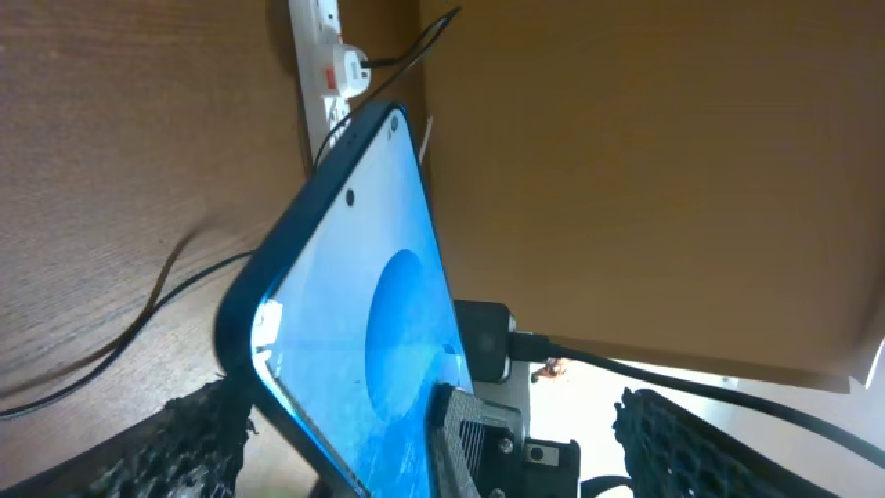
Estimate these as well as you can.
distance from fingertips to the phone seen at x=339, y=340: 0.03 m.
